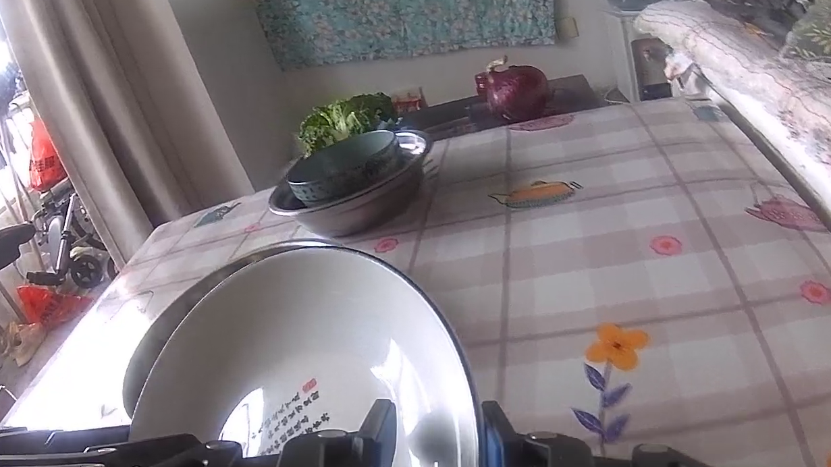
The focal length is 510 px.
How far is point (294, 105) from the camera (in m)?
2.185
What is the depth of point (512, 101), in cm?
66.9
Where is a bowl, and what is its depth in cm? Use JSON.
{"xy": [312, 185], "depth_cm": 43.6}
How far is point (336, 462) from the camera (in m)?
0.093
